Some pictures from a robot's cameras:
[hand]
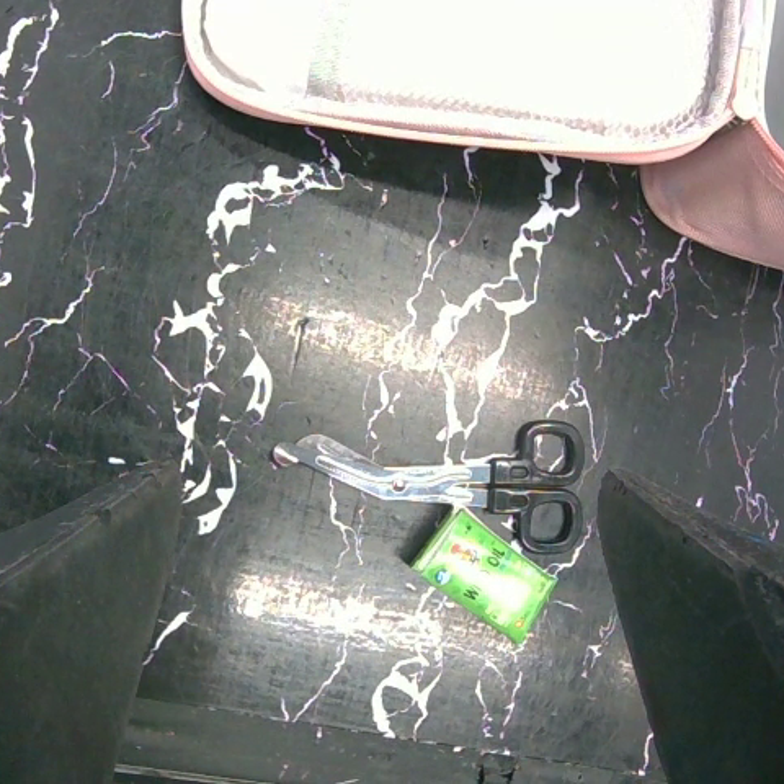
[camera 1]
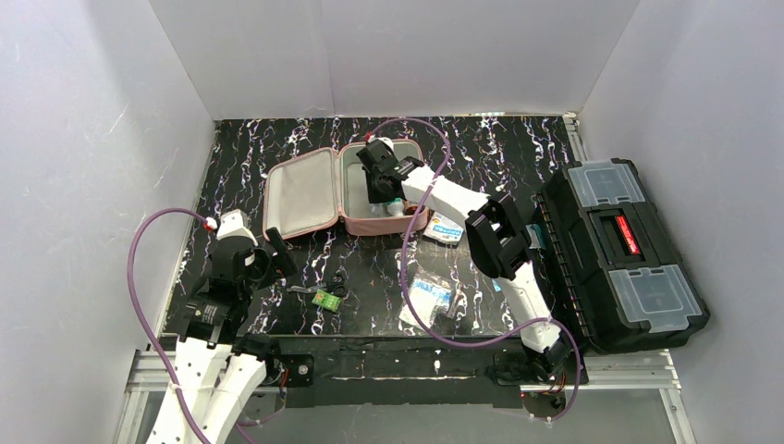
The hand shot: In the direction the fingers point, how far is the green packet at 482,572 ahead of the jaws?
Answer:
approx. 2.1 inches
